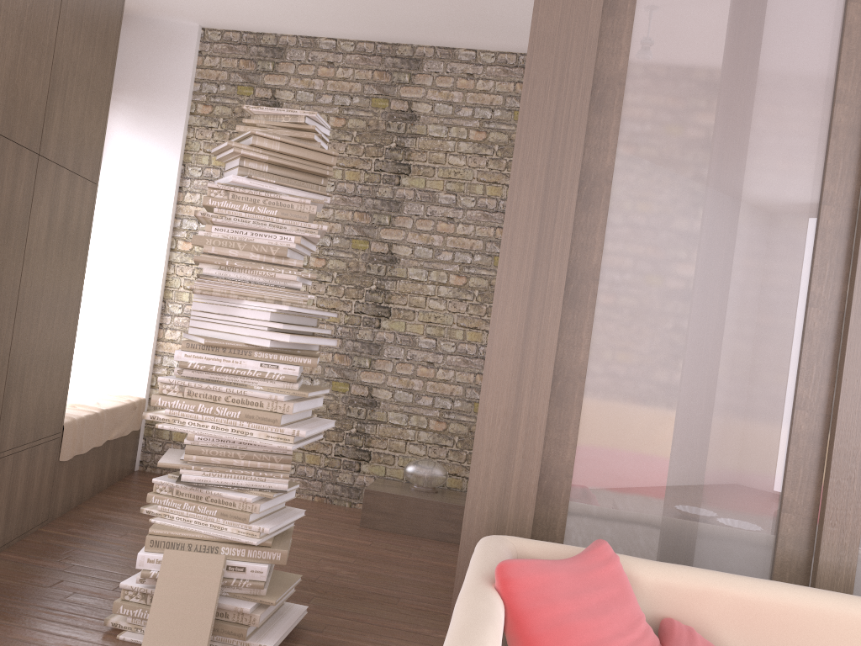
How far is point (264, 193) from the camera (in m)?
3.021
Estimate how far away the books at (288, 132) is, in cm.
305.9
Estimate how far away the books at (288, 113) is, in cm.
305.4
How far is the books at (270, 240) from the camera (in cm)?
304.0
